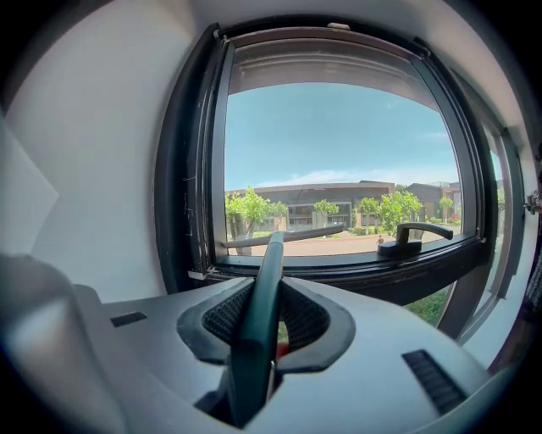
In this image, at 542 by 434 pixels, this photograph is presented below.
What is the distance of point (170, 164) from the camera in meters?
0.18

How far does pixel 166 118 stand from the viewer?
0.18 metres

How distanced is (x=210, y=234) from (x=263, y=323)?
0.19m

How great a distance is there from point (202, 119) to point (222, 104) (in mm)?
103

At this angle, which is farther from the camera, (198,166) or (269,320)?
(198,166)

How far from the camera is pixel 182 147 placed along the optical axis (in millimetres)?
200

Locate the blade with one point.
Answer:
[287, 236]

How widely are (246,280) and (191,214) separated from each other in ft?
0.54

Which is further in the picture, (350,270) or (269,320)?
(350,270)

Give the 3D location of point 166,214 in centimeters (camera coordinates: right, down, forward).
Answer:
(-17.0, -0.1, 18.2)

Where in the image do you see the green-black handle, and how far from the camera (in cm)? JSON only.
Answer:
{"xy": [258, 314], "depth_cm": 7.7}

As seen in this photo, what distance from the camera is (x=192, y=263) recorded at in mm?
203

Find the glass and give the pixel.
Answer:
(340, 145)

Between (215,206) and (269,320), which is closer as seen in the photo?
(269,320)

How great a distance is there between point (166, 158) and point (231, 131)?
191mm

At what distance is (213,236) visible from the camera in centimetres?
23.2

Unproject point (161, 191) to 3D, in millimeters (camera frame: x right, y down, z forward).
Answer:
(-182, -39, 180)

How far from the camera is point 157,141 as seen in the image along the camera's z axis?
0.18 meters

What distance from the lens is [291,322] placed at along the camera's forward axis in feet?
0.26

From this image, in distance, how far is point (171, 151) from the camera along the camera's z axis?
0.18 meters
